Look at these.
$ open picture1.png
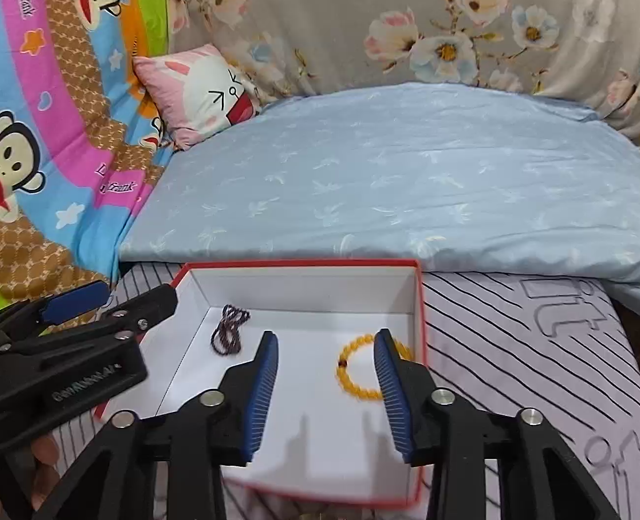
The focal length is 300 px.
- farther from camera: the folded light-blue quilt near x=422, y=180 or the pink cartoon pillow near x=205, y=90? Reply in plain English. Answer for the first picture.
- The pink cartoon pillow.
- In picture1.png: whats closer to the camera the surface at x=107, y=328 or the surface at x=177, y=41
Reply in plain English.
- The surface at x=107, y=328, I think.
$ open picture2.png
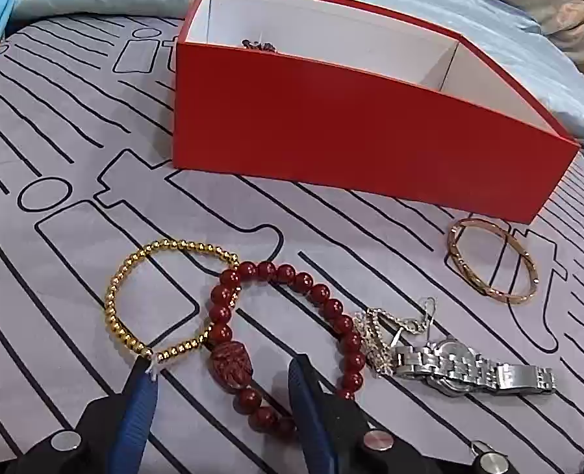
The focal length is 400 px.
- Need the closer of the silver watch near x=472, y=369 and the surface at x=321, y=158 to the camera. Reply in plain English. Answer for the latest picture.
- The silver watch near x=472, y=369 is nearer the lens.
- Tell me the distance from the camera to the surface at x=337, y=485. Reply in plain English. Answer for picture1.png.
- Roughly 6.5in.
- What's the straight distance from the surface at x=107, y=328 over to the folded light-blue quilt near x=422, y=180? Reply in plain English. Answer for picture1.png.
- It's about 16.1in.
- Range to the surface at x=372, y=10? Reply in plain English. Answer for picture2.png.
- About 11.6in.
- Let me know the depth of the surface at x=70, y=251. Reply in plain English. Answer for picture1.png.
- About 15.0in.
